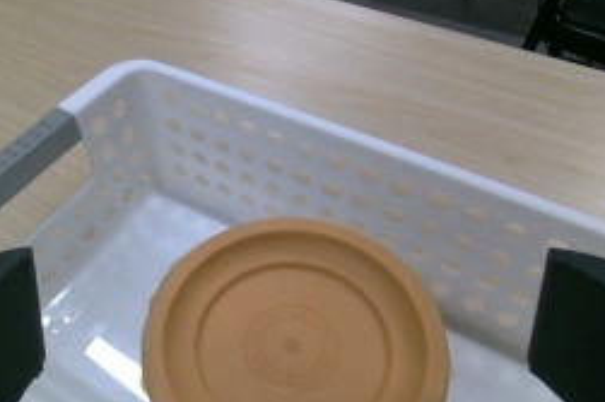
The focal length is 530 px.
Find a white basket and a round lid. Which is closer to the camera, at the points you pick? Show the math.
White basket: at (215, 160), depth ≈ 25.4 cm
Round lid: at (297, 340), depth ≈ 14.3 cm
Depths: 14.3 < 25.4
Answer: round lid
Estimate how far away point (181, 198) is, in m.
0.28
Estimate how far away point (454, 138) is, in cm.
30.9
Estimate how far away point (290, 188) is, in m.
0.24
